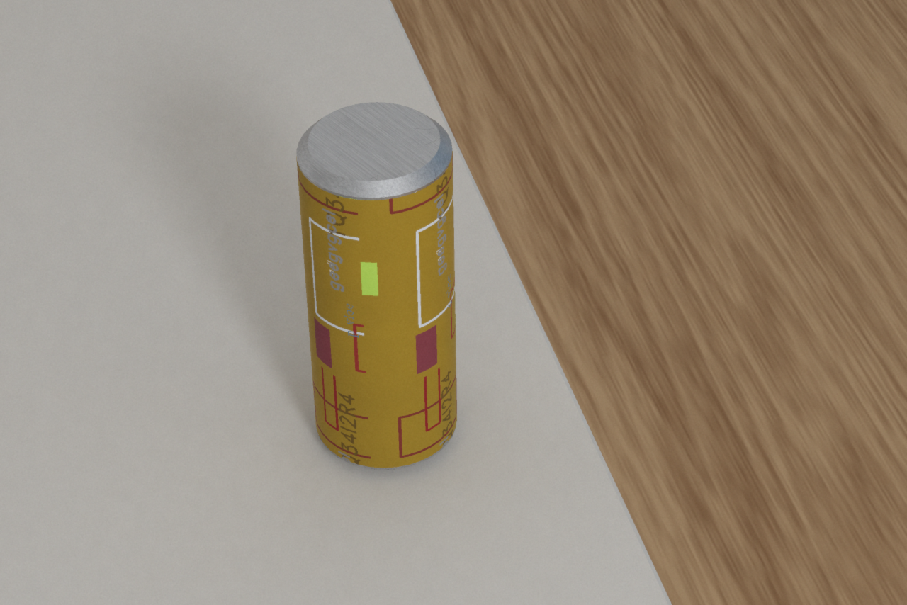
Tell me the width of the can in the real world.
52 millimeters
